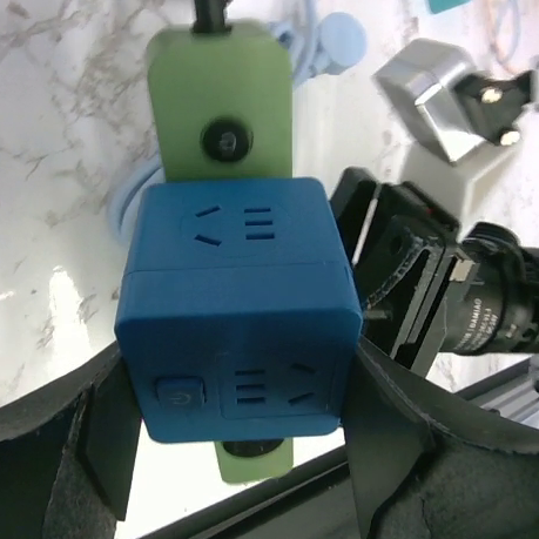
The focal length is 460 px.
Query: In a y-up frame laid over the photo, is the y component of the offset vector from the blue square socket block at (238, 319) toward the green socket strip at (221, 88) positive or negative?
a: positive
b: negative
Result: a
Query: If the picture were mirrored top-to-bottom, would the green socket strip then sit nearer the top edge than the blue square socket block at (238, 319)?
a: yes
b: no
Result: b
